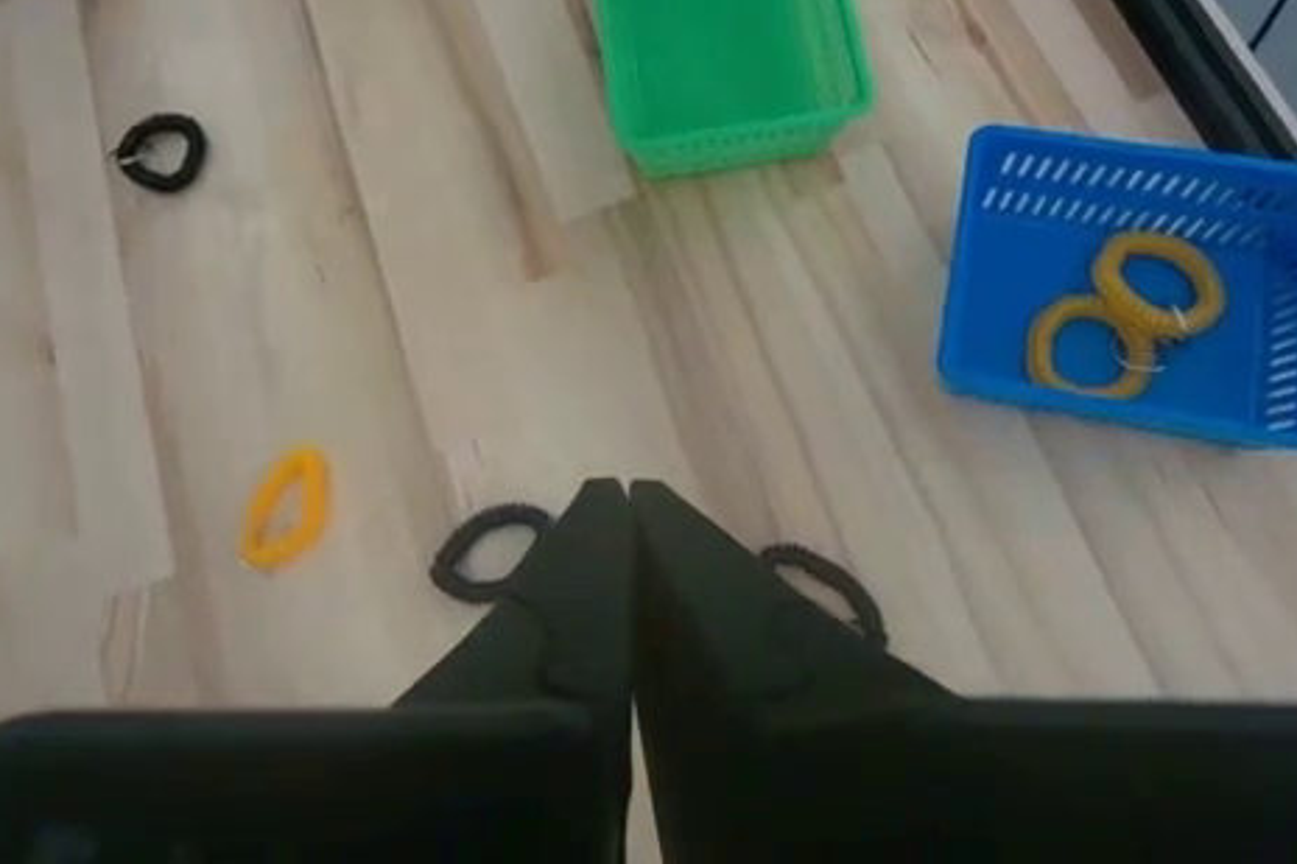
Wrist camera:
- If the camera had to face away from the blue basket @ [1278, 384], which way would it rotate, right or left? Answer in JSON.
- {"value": "left"}
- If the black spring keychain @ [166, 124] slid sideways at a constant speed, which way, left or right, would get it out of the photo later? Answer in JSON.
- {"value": "right"}
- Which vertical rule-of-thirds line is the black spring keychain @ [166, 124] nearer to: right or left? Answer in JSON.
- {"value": "left"}
